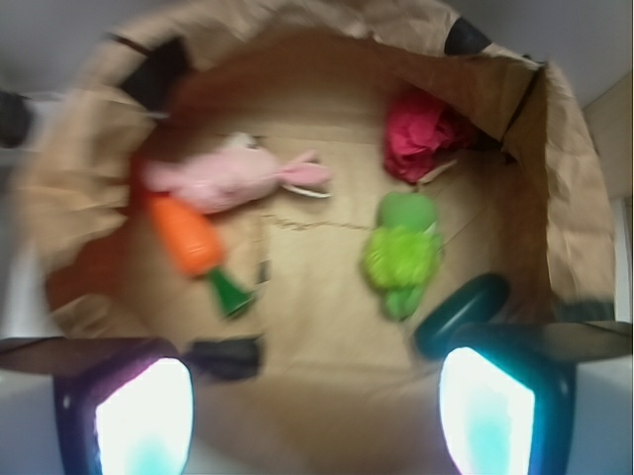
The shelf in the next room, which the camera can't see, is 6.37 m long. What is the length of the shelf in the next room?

6.37 m

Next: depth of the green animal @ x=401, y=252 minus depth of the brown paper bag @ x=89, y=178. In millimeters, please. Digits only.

53

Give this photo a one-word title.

Toys

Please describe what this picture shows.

A gripper looks down into an open brown paper bag holding a pink plush toy, a toy carrot, a green plush toy, a dark green oblong item and something crumpled and pinkish red.

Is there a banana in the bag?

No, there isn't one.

